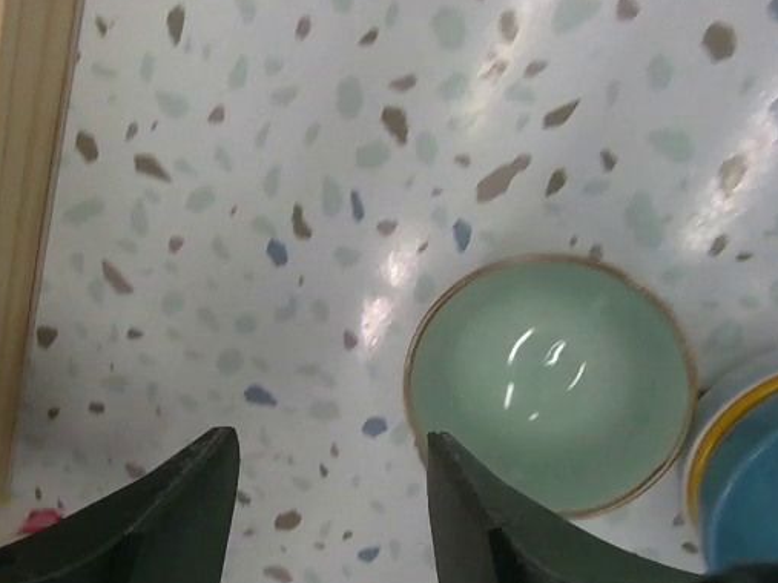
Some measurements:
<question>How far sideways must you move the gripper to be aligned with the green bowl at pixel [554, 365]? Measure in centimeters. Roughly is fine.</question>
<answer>11 right</answer>
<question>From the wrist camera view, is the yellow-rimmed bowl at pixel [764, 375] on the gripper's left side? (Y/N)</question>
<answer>N</answer>
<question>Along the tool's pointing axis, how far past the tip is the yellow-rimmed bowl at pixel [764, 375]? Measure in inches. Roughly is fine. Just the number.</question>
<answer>2</answer>
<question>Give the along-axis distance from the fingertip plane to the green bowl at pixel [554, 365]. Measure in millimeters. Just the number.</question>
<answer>117</answer>
